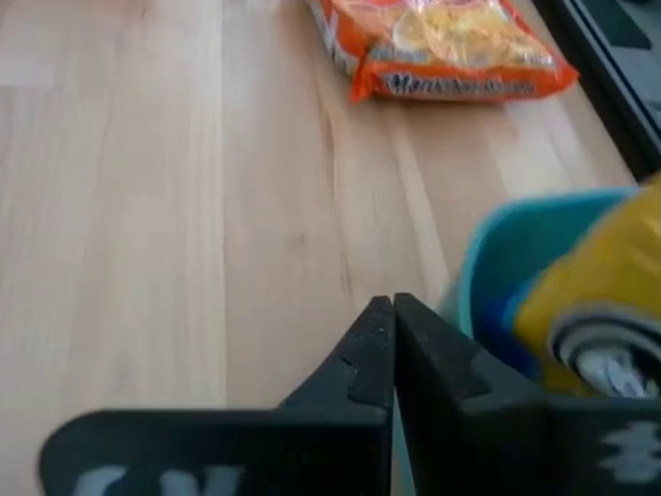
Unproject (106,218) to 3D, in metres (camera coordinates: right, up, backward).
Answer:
(-0.080, 0.011, -0.163)

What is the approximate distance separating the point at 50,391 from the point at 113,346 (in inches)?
0.79

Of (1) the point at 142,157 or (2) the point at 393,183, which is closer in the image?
(1) the point at 142,157

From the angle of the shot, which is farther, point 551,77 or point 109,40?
point 551,77

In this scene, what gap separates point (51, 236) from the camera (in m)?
0.155

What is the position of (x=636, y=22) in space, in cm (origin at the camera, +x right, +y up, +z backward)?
(158.2, 116.2, -223.3)

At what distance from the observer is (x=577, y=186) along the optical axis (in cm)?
23.8

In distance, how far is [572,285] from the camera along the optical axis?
117 mm

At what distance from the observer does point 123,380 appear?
0.451 ft

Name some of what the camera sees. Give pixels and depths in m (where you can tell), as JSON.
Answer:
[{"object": "blurred blue-and-yellow packet", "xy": [650, 281]}, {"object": "orange packet", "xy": [439, 47], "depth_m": 0.215}]

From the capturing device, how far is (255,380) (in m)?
0.147

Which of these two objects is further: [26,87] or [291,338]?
[26,87]

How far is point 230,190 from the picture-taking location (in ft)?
0.598

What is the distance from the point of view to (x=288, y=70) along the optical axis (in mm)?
227

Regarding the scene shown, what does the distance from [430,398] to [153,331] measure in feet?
0.343

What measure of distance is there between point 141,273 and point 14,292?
0.037 meters

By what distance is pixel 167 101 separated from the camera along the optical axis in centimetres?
19.7

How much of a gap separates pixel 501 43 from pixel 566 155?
2.87 inches
